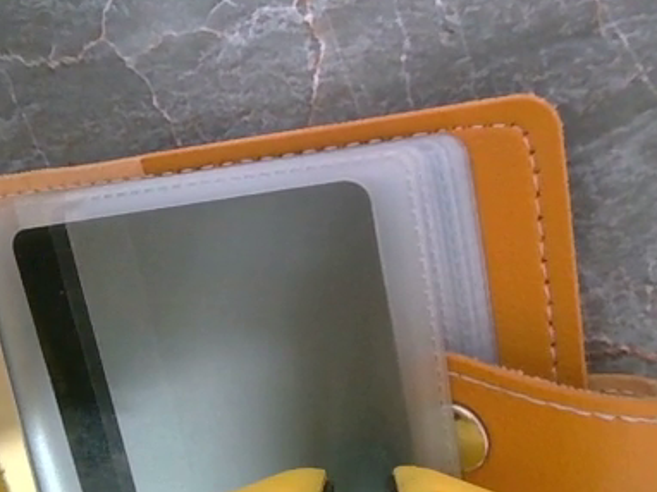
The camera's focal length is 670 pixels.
How far does the camera sit from the surface at (0, 327)? In centimetres, please. No need to be exact. Say it as you would aloud.
=> eleven centimetres
depth of the surface at (568, 117)
In centimetres, please. No need to be exact. Say it as you would aloud.
=> nine centimetres
How far back from the lens is the surface at (466, 363)? In centimetres, please. No need to be exact. Say it as you would aloud.
=> nine centimetres
Range to the surface at (360, 181)? In centimetres, please. No need to be exact. Say it as you would aloud.
=> eight centimetres
What's the depth of the surface at (303, 50) in this frame? In centimetres, please. No need to be exact. Say it as you would aloud.
=> ten centimetres
Quick check: how far is the surface at (466, 363) from the surface at (360, 181)? In centimetres, please. No need to be exact. Say it as you would aloud.
=> three centimetres
How far from the camera would you say the surface at (325, 50) is? In centimetres, please. No need to be exact. Say it as you would aloud.
=> ten centimetres
Where along the depth axis is the surface at (178, 295), counting from the camera? In centimetres, please. No need to be exact. Say it as you would aloud.
=> nine centimetres
